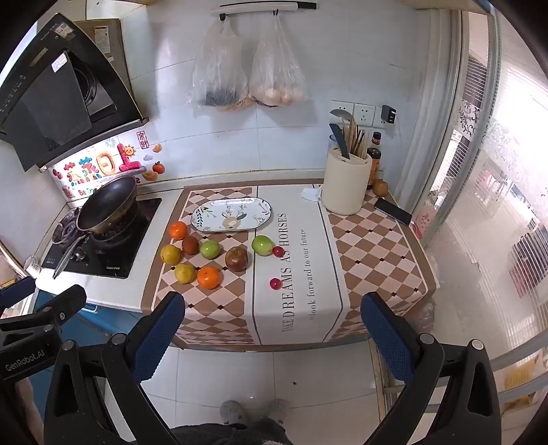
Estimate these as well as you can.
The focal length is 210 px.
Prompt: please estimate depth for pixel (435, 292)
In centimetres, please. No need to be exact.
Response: About 50 centimetres

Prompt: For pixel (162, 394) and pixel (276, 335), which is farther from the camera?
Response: Pixel (162, 394)

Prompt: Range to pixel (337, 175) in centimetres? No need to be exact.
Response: About 62 centimetres

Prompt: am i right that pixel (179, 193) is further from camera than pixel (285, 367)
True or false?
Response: False

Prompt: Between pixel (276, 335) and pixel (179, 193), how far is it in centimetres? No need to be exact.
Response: About 69 centimetres

